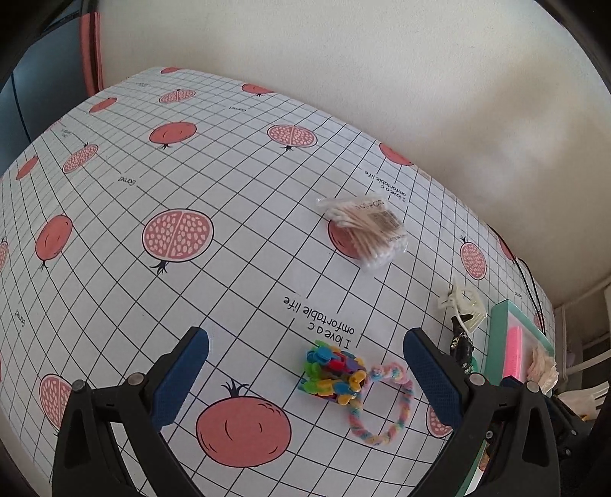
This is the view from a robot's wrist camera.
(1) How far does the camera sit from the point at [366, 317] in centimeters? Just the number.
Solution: 20
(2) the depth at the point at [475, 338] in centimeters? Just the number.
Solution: 22
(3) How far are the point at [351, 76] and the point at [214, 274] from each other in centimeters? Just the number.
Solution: 43
